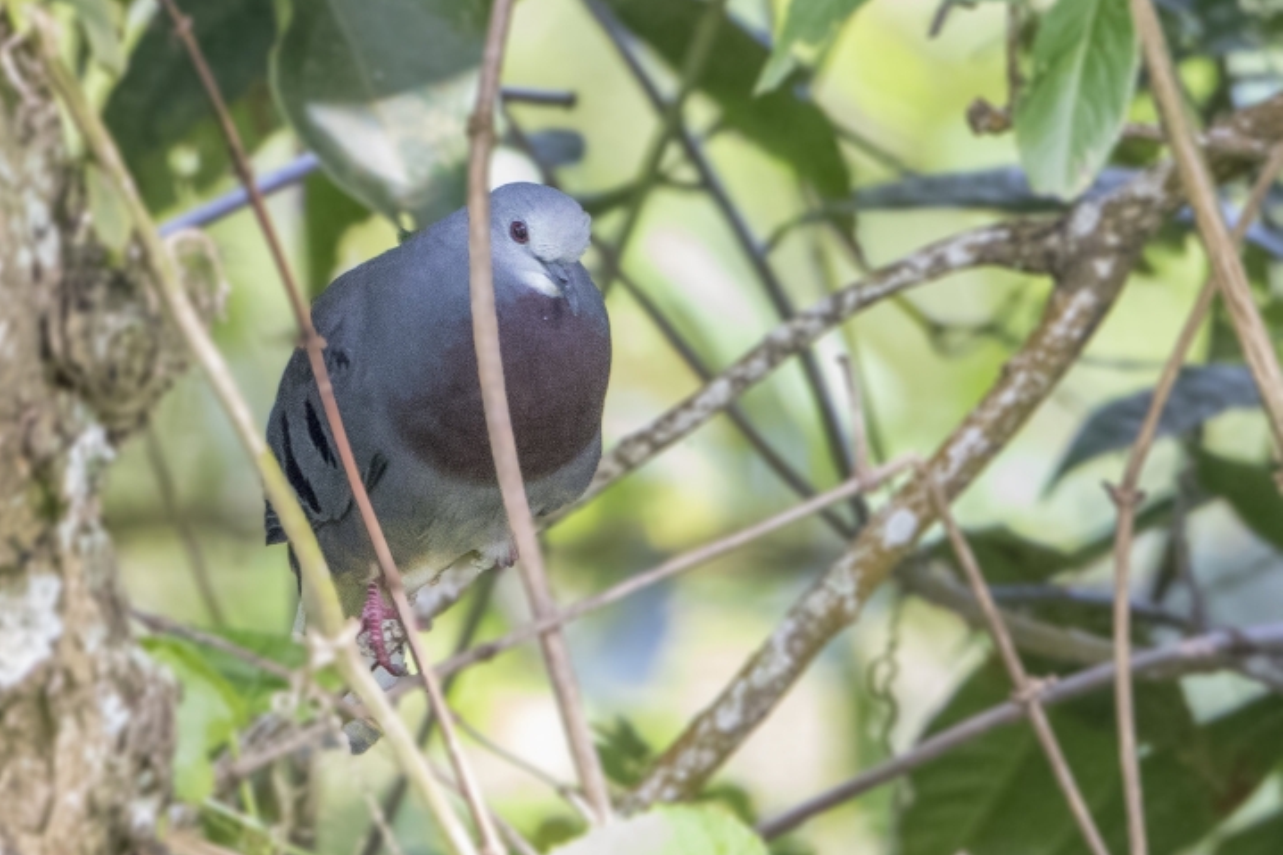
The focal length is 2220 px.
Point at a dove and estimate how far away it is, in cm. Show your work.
Position in the image: (441, 398)
Endpoints: (298, 591), (566, 195)
Span in the image = sqrt((566 - 298)^2 + (591 - 195)^2) = 478 px
True span: about 13.6 cm
Depth = focal length * true span / span in the image = 2220 * 13.6 / 478 = 63.2 cm
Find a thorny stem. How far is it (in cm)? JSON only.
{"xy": [322, 390], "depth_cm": 51.1}
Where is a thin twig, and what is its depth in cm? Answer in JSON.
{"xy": [236, 415], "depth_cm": 51.1}
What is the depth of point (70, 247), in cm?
56.8
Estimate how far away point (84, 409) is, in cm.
56.7
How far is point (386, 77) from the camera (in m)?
0.803
